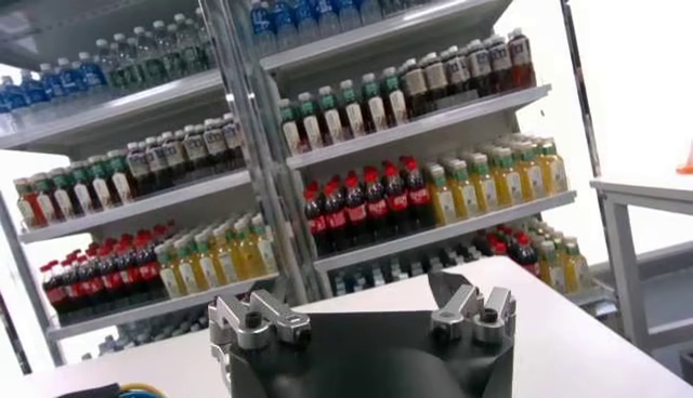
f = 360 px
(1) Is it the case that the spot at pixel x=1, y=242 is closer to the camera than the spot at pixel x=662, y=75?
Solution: no
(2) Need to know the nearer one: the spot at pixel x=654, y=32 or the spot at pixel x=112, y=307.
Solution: the spot at pixel x=112, y=307
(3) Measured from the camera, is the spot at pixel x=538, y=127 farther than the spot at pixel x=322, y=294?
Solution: yes
